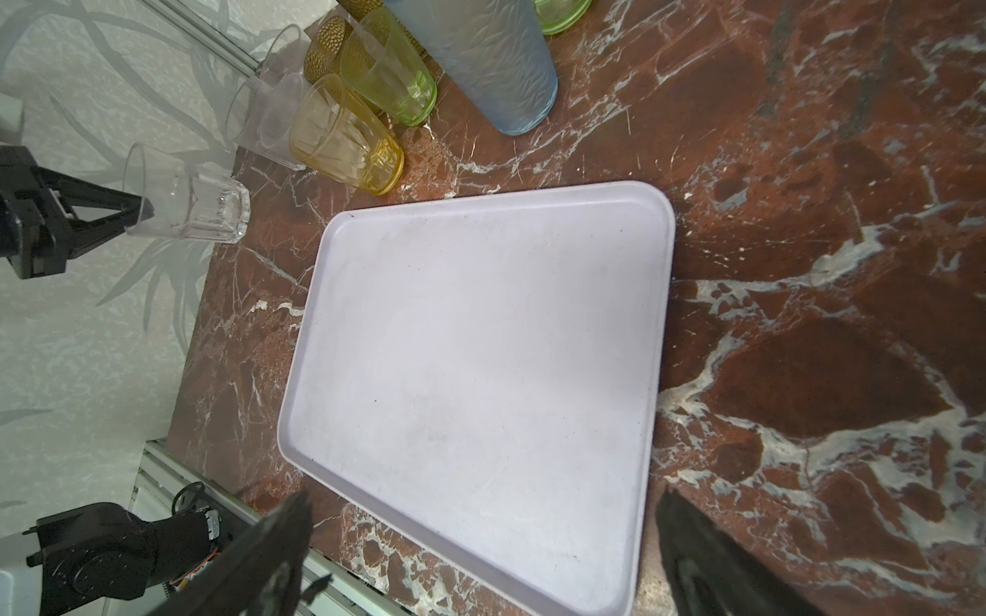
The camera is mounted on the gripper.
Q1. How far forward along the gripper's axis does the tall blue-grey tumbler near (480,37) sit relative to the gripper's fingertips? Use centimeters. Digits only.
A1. 21.5

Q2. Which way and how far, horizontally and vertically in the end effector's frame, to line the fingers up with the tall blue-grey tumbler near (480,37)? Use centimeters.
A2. right: 0.4 / up: 13.5

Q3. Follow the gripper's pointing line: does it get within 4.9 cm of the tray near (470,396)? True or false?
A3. false

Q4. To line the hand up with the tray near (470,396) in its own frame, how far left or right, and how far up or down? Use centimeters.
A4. left: 0.5 / down: 9.9

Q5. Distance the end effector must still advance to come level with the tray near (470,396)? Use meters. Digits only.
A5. 0.163

